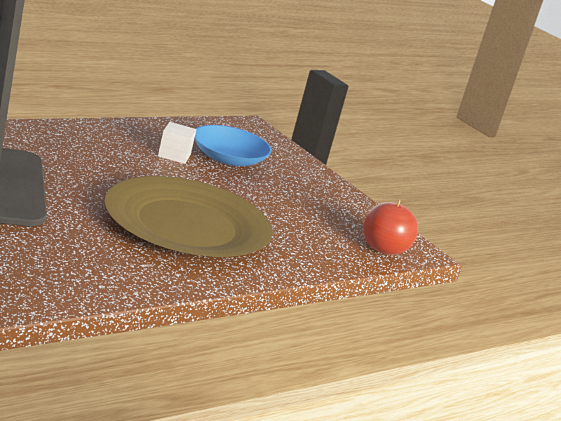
What depth does the camera see the bowl at column 231, row 145 at?
A: 1.81 meters
B: 0.88 meters
C: 0.61 meters
D: 1.26 meters
Answer: A
What depth does the camera see the surface at column 113, row 200 at?
A: 1.00 meters
B: 0.67 meters
C: 0.45 meters
D: 1.49 meters
Answer: D
What depth does the camera see the surface at column 216, row 113 at?
A: 1.96 meters
B: 4.01 meters
Answer: B
What depth does the camera see the surface at column 426, row 313 at?
A: 1.52 meters
B: 2.99 meters
C: 5.85 meters
D: 0.78 meters
Answer: B
What depth does the camera see the plate at column 188, row 216 at?
A: 0.81 meters
B: 1.53 meters
Answer: B
What depth does the camera see the cube at column 177, row 142 at?
A: 0.79 meters
B: 3.65 meters
C: 1.70 meters
Answer: C
Give the depth of the surface at column 24, row 217 relative to the camera.
A: 1.40 meters
B: 2.37 meters
C: 4.03 meters
Answer: A
Where along the depth axis is the surface at column 398, row 278, counting from the camera?
A: 10.85 meters
B: 5.67 meters
C: 1.55 meters
D: 2.96 meters
Answer: C
